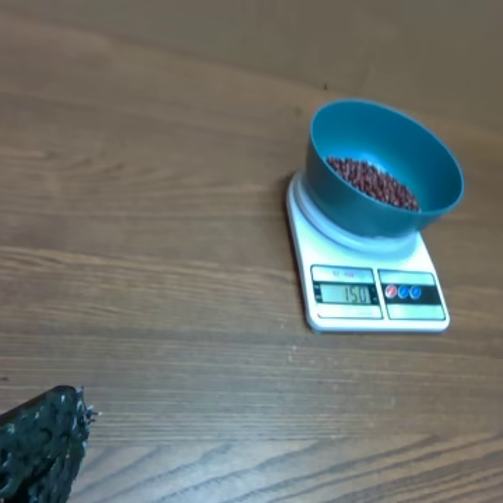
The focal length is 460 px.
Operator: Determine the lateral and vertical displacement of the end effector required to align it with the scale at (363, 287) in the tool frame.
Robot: Go 5.3 cm right and 15.3 cm down.
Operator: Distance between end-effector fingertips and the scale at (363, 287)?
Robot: Something like 35.3 cm.
